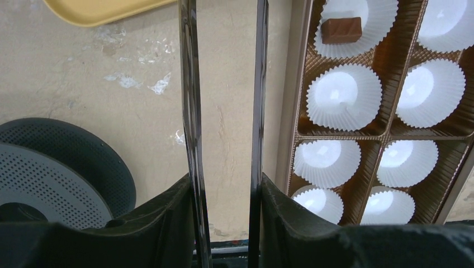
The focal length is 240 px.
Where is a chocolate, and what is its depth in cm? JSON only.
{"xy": [341, 30], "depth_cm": 22.9}
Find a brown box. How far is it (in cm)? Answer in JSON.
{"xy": [397, 54], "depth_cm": 22.5}
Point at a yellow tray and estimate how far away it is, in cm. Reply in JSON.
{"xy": [86, 13], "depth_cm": 22.2}
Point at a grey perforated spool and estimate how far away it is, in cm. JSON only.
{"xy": [40, 183], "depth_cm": 24.2}
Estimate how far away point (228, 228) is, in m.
0.36
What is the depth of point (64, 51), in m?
0.25
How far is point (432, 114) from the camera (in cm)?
26.3
